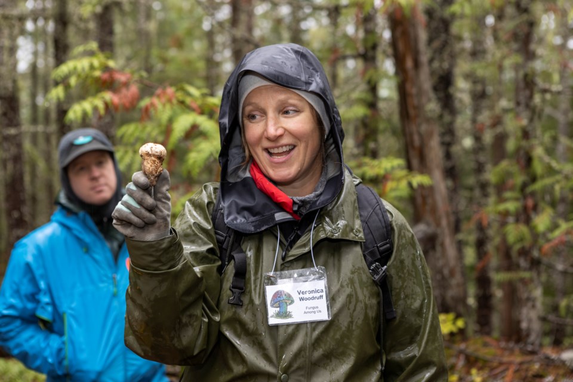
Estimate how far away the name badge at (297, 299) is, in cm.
218.8
